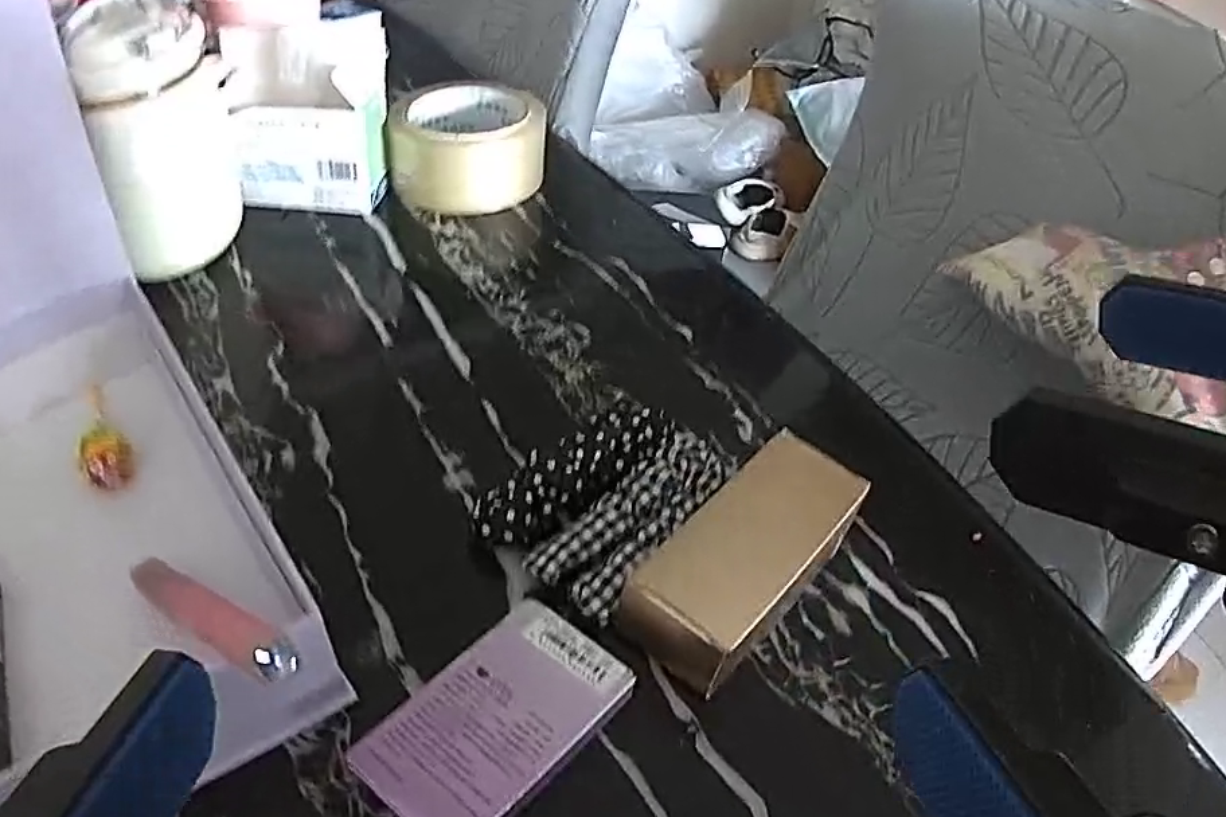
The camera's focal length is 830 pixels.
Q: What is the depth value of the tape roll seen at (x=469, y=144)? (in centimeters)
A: About 47.4 cm.
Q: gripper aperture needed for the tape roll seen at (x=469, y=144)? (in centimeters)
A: About 9.9 cm.
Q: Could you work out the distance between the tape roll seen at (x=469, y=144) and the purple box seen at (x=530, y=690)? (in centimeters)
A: About 33.1 cm.
